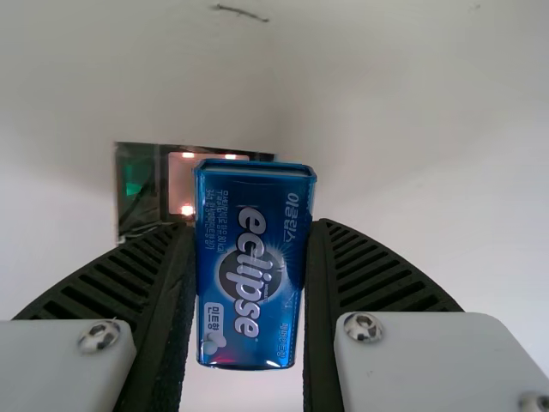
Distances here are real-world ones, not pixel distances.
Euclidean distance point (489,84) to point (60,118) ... 18.3 centimeters
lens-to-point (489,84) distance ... 14.8 centimeters
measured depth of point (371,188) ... 15.5 centimeters
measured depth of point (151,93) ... 13.4 centimeters
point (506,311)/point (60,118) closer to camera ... point (60,118)
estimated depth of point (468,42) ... 14.2 centimeters
